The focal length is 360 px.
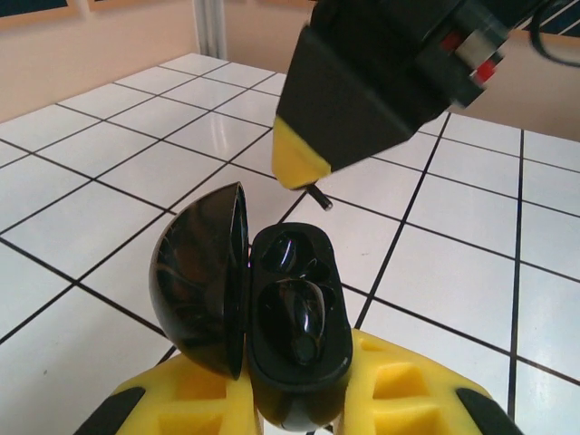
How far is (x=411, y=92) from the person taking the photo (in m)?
0.132

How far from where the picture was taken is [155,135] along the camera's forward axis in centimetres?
44.7

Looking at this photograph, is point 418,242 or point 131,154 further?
point 131,154

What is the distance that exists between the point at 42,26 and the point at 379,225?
19.43 inches

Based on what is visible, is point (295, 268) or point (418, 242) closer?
point (295, 268)

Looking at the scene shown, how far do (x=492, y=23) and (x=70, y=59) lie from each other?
22.49 inches

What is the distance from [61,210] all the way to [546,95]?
25.54 inches

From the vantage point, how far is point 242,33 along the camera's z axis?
2.298 feet

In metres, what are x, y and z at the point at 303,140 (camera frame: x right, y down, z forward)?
(0.006, -0.033, 0.150)

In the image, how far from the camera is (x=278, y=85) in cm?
59.0

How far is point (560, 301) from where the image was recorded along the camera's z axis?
0.901ft

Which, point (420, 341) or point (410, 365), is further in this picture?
point (420, 341)

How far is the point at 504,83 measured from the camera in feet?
1.774

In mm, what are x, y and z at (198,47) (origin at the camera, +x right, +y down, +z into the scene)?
(-182, -350, 726)

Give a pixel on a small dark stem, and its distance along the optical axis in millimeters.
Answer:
[319,198], 198 millimeters

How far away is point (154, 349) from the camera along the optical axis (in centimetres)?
23.1

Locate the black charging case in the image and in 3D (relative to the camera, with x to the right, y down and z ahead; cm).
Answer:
(299, 362), at (0.2, 2.4, 6.1)

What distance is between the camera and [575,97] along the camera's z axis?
0.511 metres

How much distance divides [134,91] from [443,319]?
20.88 inches
